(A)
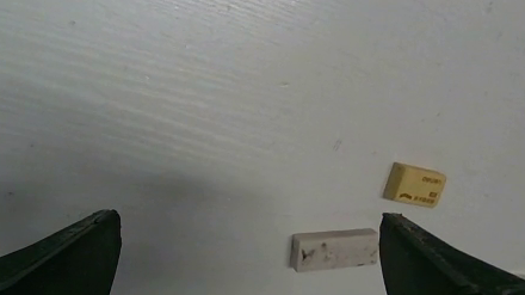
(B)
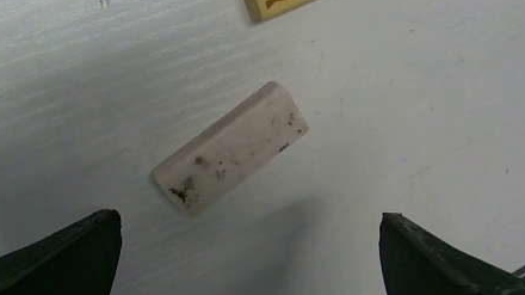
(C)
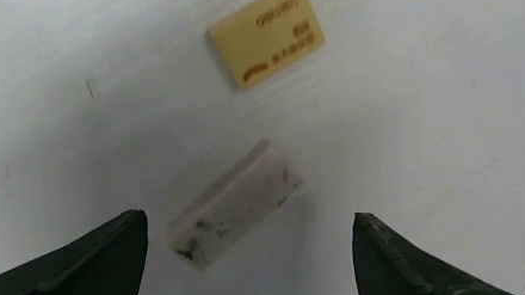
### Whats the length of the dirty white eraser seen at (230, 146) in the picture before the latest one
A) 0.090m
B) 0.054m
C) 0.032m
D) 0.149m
B

